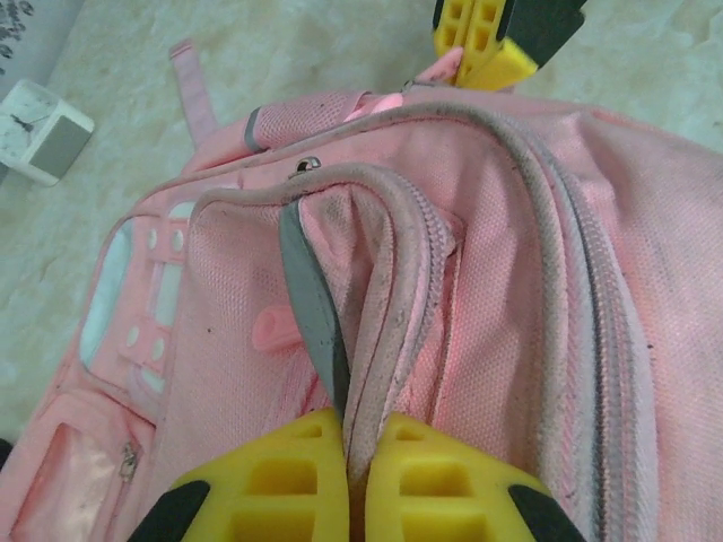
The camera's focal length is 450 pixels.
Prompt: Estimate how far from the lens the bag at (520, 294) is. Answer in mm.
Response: The camera is separated from the bag at (520, 294) by 93 mm.

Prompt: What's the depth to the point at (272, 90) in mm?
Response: The camera sees the point at (272, 90) at a depth of 402 mm.

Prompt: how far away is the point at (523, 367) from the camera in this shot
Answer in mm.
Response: The estimated depth of the point at (523, 367) from the camera is 88 mm.

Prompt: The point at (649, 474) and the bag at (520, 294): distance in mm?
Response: A string stretched from the point at (649, 474) to the bag at (520, 294) would measure 40 mm.

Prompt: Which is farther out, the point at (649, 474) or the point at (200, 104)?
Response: When the point at (649, 474) and the point at (200, 104) are compared by camera distance, the farther is the point at (200, 104).

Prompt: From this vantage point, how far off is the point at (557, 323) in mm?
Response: From the viewpoint of this photo, the point at (557, 323) is 86 mm away.

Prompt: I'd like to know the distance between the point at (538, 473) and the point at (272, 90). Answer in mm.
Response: The point at (272, 90) lies at a distance from the point at (538, 473) of about 396 mm.

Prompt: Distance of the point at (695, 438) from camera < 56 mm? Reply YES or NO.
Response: NO.

